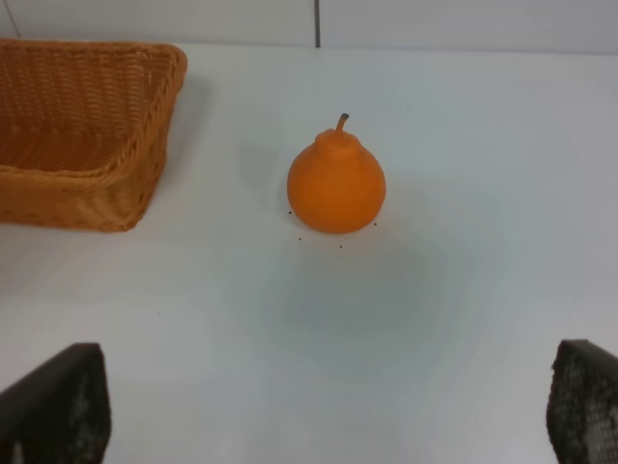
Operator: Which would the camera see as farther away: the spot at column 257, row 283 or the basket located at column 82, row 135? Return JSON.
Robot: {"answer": "basket located at column 82, row 135"}
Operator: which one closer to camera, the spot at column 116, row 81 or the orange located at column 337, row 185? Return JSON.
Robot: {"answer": "orange located at column 337, row 185"}
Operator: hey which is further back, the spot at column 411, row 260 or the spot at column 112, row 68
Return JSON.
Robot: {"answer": "spot at column 112, row 68"}
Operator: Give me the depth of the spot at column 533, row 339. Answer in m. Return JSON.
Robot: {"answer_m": 0.435}
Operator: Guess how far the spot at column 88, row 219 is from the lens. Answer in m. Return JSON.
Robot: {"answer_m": 0.505}
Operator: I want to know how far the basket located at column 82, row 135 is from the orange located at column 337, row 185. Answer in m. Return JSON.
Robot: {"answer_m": 0.299}
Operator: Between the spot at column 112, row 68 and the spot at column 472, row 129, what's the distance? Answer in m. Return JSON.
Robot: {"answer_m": 0.359}
